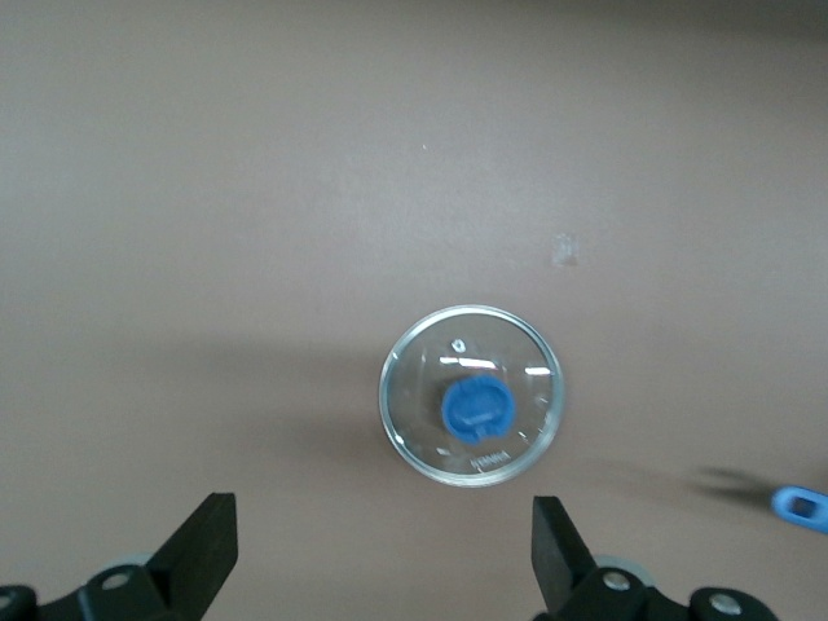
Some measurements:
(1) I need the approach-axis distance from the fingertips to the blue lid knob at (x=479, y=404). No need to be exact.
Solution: 26 centimetres
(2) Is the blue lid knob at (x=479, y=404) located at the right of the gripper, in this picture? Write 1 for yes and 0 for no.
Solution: 1
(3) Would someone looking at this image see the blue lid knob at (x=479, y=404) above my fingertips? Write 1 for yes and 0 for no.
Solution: 1
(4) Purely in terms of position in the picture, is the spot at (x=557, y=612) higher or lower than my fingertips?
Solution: lower
